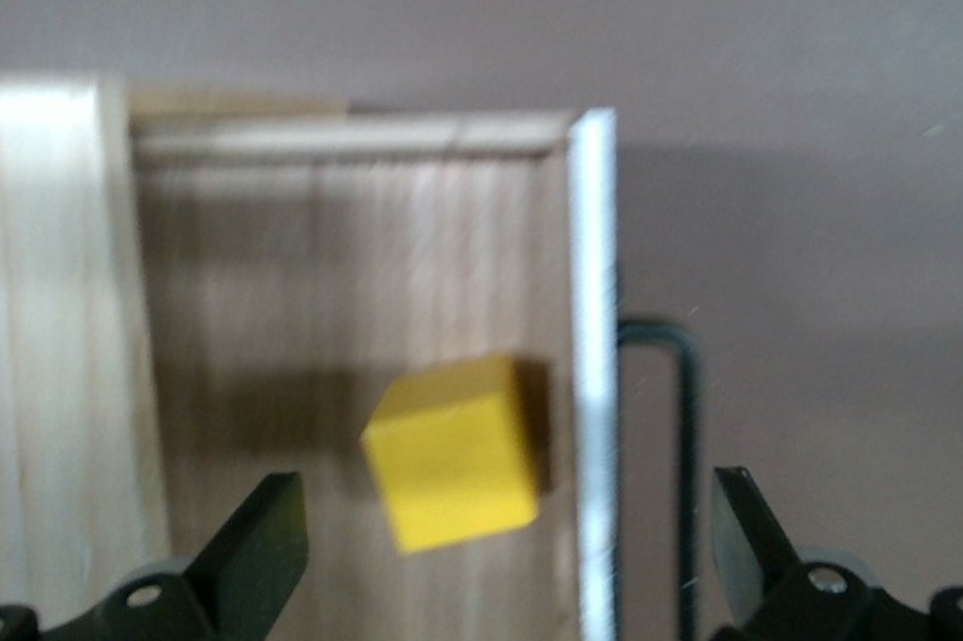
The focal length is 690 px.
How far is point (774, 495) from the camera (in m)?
0.41
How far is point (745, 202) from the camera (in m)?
0.39
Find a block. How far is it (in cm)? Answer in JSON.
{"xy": [449, 449], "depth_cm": 22.1}
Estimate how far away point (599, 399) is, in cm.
21.0
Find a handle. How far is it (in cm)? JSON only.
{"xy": [635, 332], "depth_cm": 24.1}
